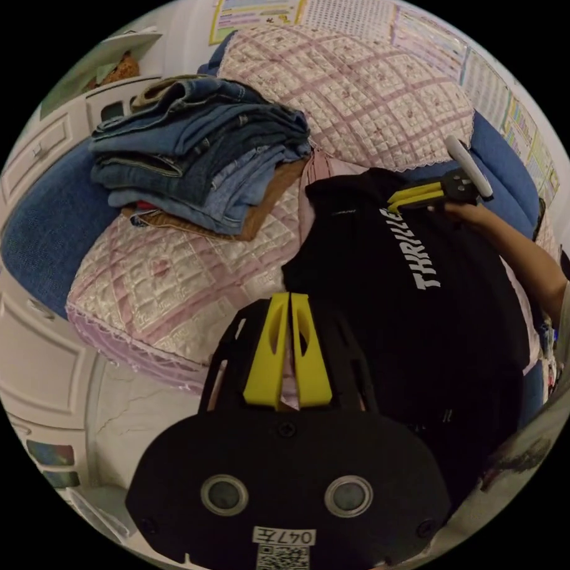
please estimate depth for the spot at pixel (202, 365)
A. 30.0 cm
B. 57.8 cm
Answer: A. 30.0 cm
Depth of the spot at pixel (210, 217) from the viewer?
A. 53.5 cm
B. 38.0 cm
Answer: B. 38.0 cm
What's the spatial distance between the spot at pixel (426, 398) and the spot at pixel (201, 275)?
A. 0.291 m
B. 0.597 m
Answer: B. 0.597 m
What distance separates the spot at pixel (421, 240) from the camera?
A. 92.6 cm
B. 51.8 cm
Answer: B. 51.8 cm
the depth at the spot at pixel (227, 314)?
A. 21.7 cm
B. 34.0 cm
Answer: B. 34.0 cm
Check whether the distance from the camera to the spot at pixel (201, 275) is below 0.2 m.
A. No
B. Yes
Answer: A. No
